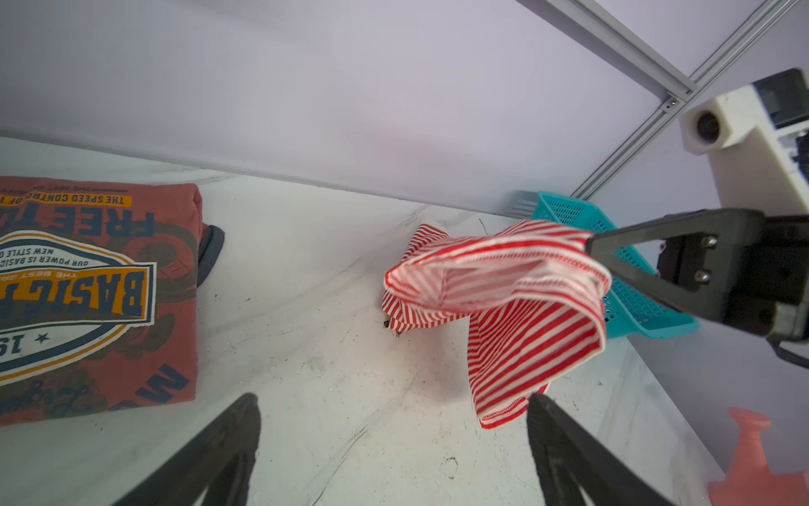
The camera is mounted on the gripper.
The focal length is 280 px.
[INFO] gap fingertips the striped cloth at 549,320: 177 mm
[INFO] gap fingertips the rust-red garment at 99,245: 346 mm
